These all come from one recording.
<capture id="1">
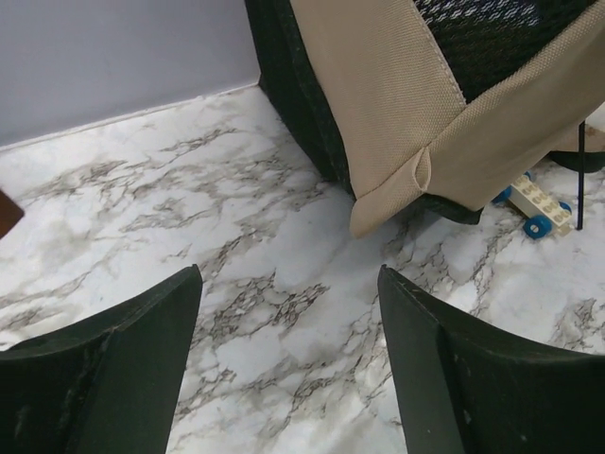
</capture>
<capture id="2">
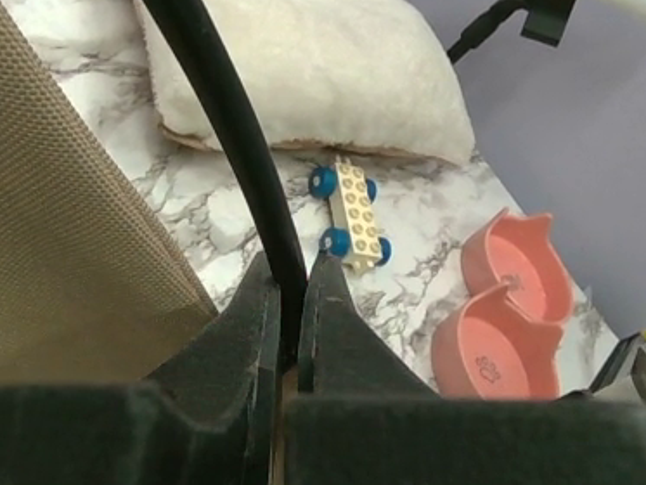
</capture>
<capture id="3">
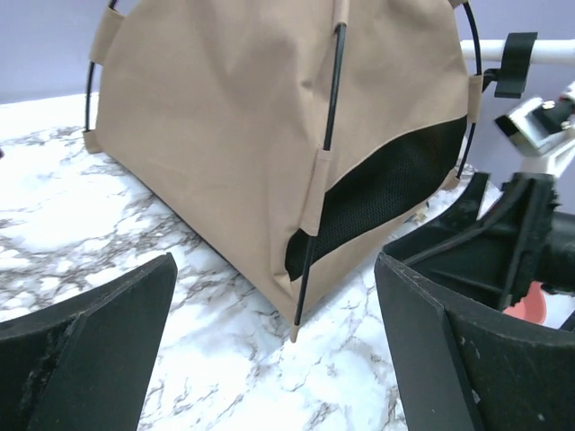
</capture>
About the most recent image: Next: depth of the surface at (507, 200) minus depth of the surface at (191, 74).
-14.8 centimetres
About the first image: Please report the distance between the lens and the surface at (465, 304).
38.7 centimetres
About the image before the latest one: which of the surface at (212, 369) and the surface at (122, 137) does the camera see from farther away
The surface at (122, 137)
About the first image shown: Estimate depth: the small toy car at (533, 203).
45.0 centimetres
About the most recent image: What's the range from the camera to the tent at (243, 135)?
33.9 centimetres
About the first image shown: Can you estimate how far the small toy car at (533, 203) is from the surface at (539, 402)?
47.2 centimetres
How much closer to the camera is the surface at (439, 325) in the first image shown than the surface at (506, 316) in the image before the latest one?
57.2 centimetres
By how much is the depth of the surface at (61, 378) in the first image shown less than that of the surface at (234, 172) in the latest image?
29.6 centimetres
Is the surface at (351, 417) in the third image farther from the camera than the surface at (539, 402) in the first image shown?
Yes
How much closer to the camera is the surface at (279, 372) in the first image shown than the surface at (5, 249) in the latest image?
8.0 centimetres
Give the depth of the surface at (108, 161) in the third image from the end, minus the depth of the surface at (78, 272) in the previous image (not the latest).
30.6 centimetres
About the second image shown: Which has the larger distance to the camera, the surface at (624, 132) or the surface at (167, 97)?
The surface at (624, 132)
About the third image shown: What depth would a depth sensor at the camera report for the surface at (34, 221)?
43.0 centimetres
